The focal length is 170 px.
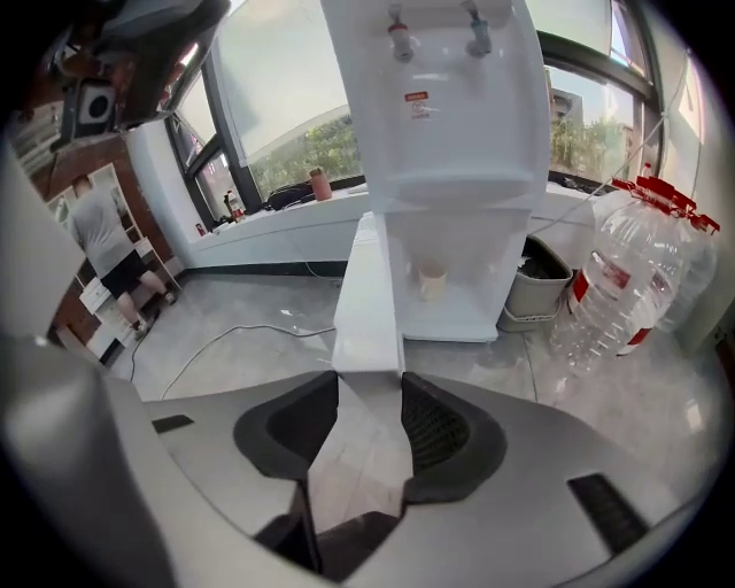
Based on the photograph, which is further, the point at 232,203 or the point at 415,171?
the point at 232,203

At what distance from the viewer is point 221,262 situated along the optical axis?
118.9 centimetres

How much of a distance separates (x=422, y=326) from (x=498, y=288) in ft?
0.764

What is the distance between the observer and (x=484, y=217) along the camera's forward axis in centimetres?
25.7

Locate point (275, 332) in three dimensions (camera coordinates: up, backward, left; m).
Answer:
(-0.175, -0.660, 0.391)

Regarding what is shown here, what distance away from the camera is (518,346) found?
1.331 ft

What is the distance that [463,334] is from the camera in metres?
0.444

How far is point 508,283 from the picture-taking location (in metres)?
0.339

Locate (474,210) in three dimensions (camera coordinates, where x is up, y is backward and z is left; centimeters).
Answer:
(13.2, -24.7, -17.5)

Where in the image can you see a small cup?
(433, 279)

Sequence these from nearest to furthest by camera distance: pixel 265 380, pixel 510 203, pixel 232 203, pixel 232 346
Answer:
pixel 510 203, pixel 265 380, pixel 232 346, pixel 232 203

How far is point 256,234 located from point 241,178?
1.969ft

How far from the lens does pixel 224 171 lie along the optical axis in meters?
0.946

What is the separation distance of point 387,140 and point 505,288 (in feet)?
1.293

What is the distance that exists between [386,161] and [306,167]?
0.932 meters

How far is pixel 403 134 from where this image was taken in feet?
0.702

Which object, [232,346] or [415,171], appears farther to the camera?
[232,346]

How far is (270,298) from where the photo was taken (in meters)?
0.845
